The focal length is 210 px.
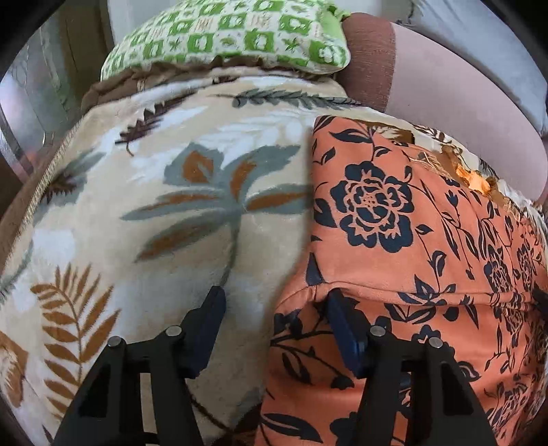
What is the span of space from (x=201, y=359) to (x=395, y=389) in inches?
2.88

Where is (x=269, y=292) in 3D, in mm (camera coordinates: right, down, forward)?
(-3, 42, 123)

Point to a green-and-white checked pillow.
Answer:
(233,34)

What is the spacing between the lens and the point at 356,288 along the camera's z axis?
0.365 feet

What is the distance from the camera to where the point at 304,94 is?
10.65 inches

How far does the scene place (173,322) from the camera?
10.7 cm

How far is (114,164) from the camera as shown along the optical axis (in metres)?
0.193

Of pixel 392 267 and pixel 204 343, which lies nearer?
pixel 204 343

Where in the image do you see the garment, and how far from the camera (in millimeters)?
(394,247), 123 millimeters

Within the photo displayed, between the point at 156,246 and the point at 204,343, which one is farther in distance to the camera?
the point at 156,246

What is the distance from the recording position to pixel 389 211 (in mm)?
136

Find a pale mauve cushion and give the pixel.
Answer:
(445, 86)

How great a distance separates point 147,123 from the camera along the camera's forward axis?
0.235 meters

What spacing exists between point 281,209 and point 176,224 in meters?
0.081

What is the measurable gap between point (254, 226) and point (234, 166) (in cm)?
6.7

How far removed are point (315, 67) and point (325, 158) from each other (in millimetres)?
203

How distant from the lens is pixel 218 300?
101 millimetres

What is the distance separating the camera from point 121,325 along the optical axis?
3.95 inches

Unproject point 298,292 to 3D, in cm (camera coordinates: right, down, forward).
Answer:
(1.4, 3.8, 11.2)

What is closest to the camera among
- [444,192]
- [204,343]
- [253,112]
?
[204,343]

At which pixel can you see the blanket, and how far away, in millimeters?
(153,206), 157 millimeters
